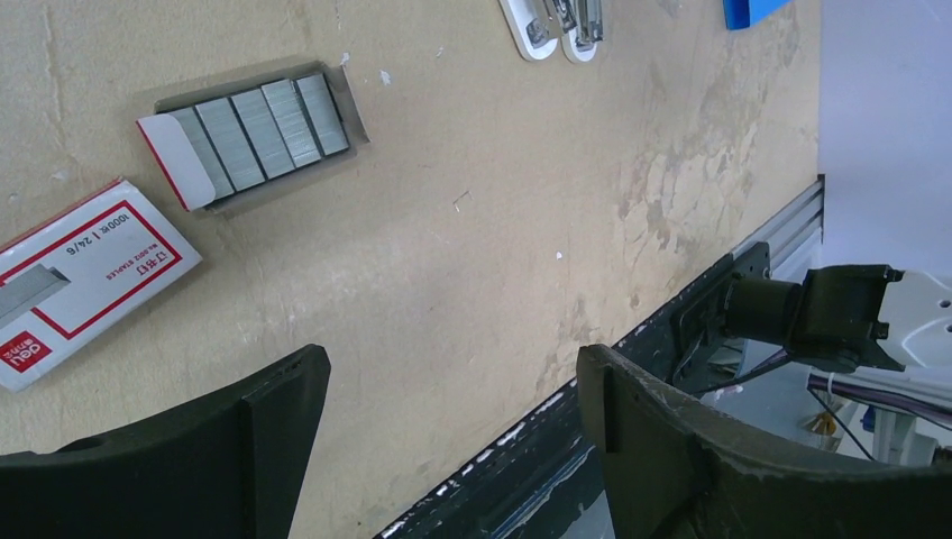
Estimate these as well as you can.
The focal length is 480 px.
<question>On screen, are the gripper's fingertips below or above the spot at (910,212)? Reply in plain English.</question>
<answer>In the photo, the gripper's fingertips are below the spot at (910,212).</answer>
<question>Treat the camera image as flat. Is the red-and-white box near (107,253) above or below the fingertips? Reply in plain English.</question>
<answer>The red-and-white box near (107,253) appears above the fingertips in the camera image.</answer>
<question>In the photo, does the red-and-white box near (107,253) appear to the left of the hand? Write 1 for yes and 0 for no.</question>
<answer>1</answer>
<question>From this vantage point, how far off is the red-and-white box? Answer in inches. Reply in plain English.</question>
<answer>About 6.4 inches.</answer>
